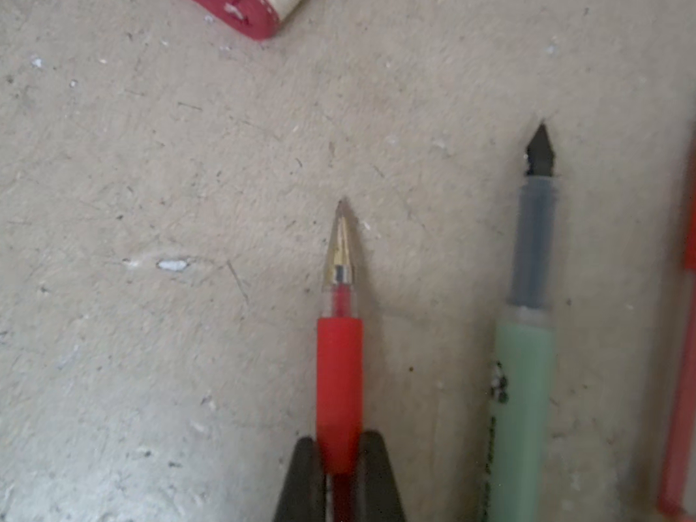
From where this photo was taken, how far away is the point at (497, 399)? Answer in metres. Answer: 0.097 m or so.
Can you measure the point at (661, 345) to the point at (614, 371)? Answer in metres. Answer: Best guess: 0.012 m.
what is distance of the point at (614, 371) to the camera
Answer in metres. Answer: That's 0.105 m.
